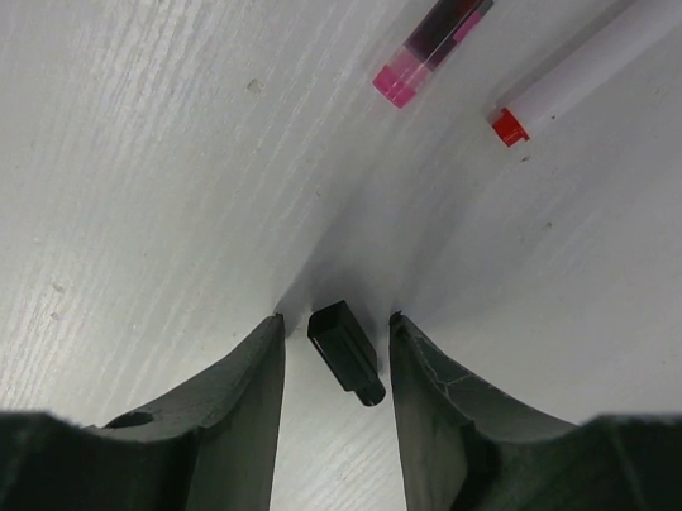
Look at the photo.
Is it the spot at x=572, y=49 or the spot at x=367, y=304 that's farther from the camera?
the spot at x=367, y=304
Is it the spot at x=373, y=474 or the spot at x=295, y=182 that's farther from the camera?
the spot at x=373, y=474
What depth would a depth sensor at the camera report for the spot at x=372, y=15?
approx. 11.1 cm
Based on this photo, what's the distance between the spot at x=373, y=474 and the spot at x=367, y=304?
approx. 7.5 cm
